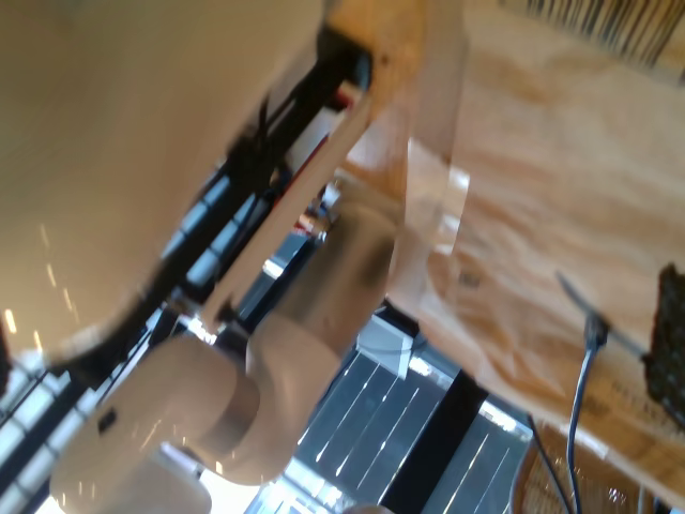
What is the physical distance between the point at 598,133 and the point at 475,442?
12.497 feet

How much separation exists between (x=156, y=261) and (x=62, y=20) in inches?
2.78

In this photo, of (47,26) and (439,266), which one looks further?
(439,266)

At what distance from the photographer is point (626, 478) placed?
7.097 ft

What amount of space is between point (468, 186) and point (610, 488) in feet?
7.359

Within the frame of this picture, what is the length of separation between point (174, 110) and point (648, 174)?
0.789 feet

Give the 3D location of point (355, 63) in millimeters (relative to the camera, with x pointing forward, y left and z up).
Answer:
(528, -13, 159)

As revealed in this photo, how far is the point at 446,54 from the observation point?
0.336m

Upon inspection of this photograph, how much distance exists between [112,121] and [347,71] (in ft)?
1.303

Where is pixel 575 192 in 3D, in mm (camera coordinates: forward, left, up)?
(374, -134, 39)

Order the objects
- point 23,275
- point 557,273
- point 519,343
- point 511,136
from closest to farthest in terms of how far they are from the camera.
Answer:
point 23,275
point 511,136
point 557,273
point 519,343

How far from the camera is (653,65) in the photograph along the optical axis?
25.1 centimetres

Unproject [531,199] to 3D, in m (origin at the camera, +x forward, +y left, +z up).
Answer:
(0.409, -0.120, 0.038)

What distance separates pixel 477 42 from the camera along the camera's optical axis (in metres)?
0.307

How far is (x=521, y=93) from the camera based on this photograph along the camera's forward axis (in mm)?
319

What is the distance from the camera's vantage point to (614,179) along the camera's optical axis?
1.119ft

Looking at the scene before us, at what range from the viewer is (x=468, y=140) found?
39.2 cm

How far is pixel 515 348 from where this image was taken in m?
0.618

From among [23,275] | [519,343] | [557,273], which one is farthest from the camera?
[519,343]

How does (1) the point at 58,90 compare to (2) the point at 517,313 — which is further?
(2) the point at 517,313

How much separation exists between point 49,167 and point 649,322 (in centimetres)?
40.8

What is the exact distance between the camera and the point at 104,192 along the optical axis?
16.9cm
